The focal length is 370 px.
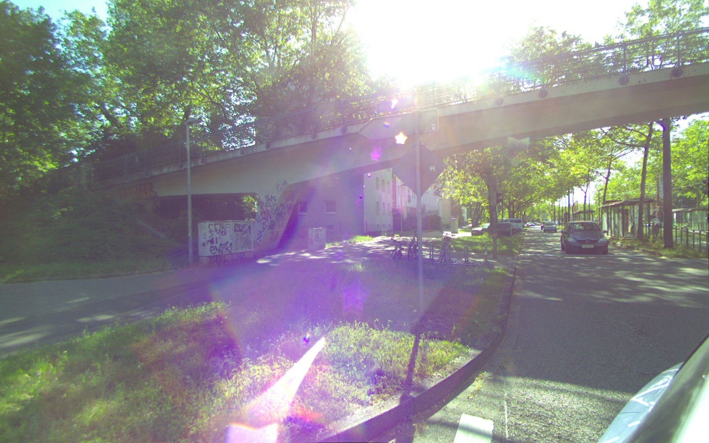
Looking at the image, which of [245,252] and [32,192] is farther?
[32,192]

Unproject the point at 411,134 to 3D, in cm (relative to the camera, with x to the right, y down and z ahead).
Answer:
(92, -119, 548)

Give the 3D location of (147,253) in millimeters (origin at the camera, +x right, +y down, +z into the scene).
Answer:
(-7312, 1265, 13245)

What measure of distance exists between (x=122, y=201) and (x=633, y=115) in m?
20.1

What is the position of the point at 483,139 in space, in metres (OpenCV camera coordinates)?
(4.88, -2.72, 13.35)

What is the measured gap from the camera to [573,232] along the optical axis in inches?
719

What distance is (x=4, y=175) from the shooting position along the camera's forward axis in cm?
1486

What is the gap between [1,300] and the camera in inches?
283

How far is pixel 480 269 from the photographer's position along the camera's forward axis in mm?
10171

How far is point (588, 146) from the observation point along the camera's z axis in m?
30.4

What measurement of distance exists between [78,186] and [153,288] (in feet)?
45.8

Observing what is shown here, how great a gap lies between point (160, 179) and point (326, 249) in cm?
903

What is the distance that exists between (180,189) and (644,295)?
18.1m

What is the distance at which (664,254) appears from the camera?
1548 centimetres

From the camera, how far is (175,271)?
10.7 m

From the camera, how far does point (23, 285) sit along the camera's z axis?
8572 mm

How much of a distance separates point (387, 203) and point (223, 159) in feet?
106

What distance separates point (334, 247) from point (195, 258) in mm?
8192

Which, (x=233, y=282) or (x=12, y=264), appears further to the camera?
(x=12, y=264)

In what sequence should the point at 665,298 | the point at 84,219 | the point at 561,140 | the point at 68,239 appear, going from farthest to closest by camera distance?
the point at 561,140
the point at 84,219
the point at 68,239
the point at 665,298

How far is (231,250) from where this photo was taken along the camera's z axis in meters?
12.7

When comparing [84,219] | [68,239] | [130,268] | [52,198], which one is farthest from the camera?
[52,198]

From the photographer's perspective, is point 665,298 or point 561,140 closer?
point 665,298
